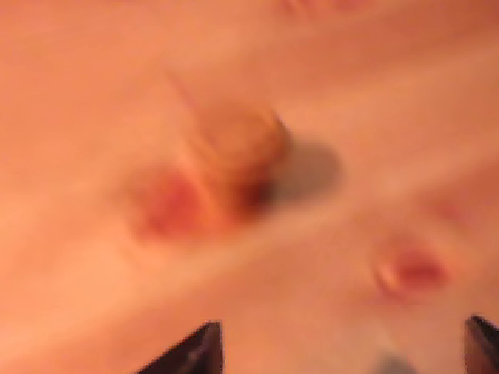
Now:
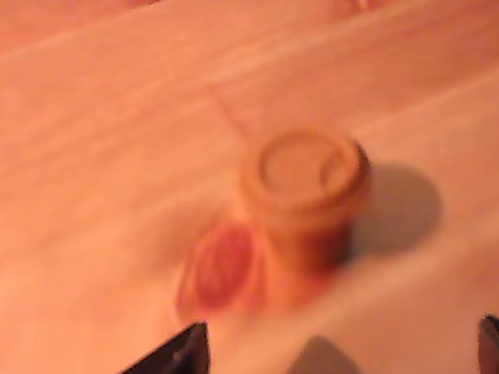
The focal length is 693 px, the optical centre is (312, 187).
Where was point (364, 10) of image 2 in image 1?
[297, 14]
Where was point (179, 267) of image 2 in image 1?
[135, 203]
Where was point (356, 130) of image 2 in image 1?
[281, 109]
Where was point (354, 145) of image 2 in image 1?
[278, 121]
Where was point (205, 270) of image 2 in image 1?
[156, 206]
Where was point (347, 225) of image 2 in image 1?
[269, 179]
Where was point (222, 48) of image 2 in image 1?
[179, 37]
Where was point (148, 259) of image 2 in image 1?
[111, 196]
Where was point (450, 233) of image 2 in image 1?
[346, 190]
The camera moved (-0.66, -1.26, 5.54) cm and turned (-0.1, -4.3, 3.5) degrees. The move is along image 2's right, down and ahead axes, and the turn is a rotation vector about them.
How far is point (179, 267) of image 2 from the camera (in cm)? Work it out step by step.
Match in image 1: (135, 203)
Lens distortion: small
Without the rotation = (135, 203) rotated by (0.1, 4.3, -3.5) degrees = (191, 211)
Disparity in y = 211 - 267 = -56 px
Pixels from centre = 211 - 187 = 24 px
Depth = (focal length * move down - pixels from centre * move ahead) / disparity = (693 * (-1.26) - 24 * 5.54) / (-56) = (-873.18 - 132.96) / (-56) = -1006.14 / (-56) = 18.0 cm
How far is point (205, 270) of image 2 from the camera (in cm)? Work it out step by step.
Match in image 1: (156, 206)
Lens distortion: small
Without the rotation = (156, 206) rotated by (0.1, 4.3, -3.5) degrees = (211, 212)
Disparity in y = 212 - 270 = -58 px
Pixels from centre = 212 - 187 = 25 px
Depth = (focal length * move down - pixels from centre * move ahead) / disparity = (693 * (-1.26) - 25 * 5.54) / (-58) = (-873.18 - 138.5) / (-58) = -1011.68 / (-58) = 17.4 cm
